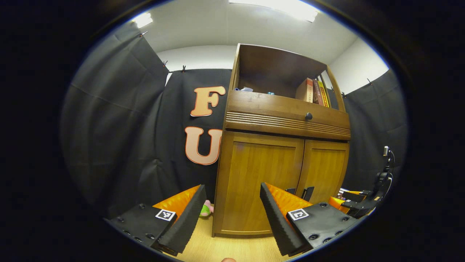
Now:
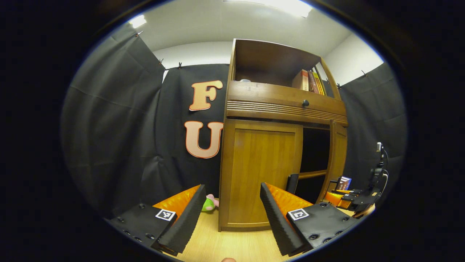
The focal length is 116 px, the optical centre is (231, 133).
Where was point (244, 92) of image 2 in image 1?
[245, 103]
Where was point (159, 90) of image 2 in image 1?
[161, 93]
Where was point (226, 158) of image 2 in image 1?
[223, 169]
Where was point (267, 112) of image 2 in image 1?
[268, 126]
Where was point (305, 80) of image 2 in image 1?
[309, 90]
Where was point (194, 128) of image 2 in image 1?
[194, 134]
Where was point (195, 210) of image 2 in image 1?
on the gripper
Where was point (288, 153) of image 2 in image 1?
[286, 167]
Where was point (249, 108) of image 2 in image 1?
[248, 120]
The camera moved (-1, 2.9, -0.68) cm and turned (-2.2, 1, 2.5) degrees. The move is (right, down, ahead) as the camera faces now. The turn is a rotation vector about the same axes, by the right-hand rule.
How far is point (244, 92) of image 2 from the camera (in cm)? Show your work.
Same point in image 1: (245, 103)
Lens distortion: too large to triangulate
Depth ≈ 33.8 cm
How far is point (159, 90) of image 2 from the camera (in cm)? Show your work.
Same point in image 1: (161, 93)
Lens distortion: too large to triangulate
Depth ≈ 90.2 cm
